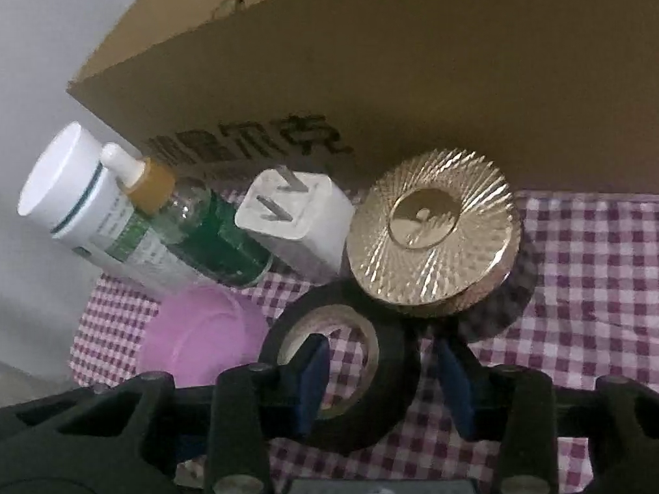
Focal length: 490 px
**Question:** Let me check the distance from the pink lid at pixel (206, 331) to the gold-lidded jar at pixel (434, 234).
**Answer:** Approximately 12.7 centimetres.

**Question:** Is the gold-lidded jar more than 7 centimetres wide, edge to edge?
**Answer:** No

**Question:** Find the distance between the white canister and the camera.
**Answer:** That's 18.0 centimetres.

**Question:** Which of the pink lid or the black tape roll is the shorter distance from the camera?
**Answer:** The black tape roll is in front.

